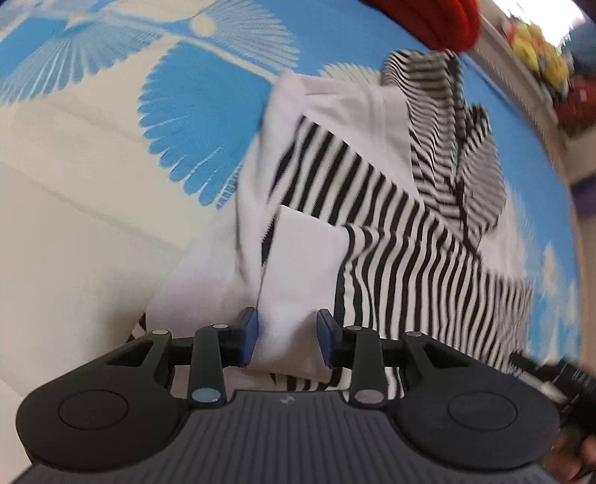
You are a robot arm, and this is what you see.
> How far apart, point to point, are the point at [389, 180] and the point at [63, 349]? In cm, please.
The point at [389, 180] and the point at [63, 349] sit about 31.8 cm from each other.
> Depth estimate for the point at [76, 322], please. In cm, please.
The estimated depth of the point at [76, 322] from the camera is 14.6 cm.
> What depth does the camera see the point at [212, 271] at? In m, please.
Relative to the camera, the point at [212, 271] sits at a depth of 0.179 m.
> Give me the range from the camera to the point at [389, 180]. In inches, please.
Relative to the camera, the point at [389, 180] sits at a depth of 10.1 in.
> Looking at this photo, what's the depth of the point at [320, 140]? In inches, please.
The distance between the lens and the point at [320, 140] is 9.3 in.
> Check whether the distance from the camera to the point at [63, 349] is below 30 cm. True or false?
true
